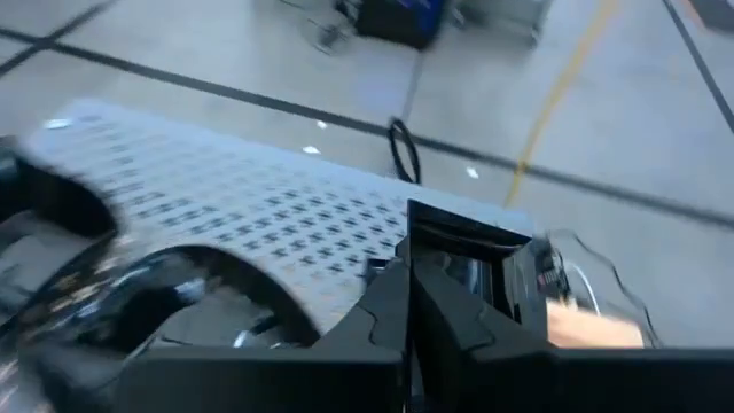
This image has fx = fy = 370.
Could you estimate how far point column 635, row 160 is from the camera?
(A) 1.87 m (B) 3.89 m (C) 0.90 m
(A)
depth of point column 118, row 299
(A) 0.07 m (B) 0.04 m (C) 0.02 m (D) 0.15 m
(D)
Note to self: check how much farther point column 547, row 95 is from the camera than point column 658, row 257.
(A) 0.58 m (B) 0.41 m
(A)
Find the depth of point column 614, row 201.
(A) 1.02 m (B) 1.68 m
(B)
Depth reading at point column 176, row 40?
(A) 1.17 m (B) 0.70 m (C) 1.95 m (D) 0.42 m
(C)
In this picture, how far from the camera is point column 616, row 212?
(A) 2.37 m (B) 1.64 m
(B)
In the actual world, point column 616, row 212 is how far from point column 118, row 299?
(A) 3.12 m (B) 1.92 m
(B)
